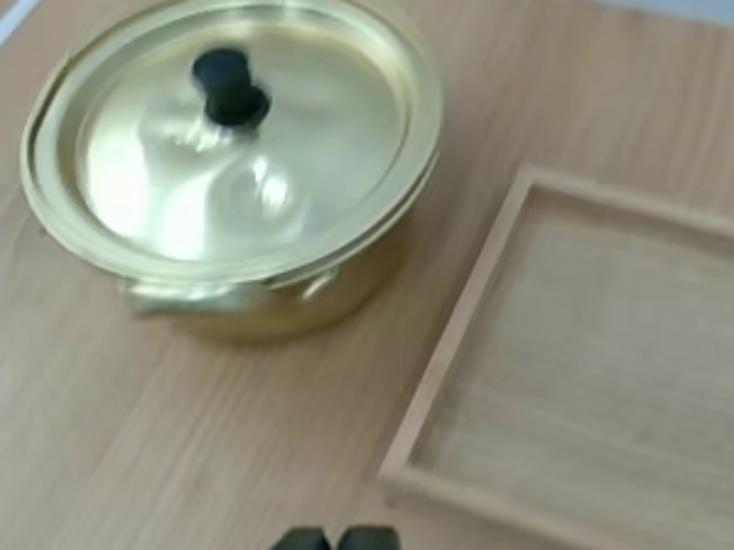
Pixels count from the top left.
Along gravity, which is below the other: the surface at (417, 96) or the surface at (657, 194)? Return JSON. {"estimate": "surface at (657, 194)"}
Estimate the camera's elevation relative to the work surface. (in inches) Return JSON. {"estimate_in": 13.7}
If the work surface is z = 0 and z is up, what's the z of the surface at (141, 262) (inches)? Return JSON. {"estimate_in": 3.1}
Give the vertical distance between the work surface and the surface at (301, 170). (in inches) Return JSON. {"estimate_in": 2.8}
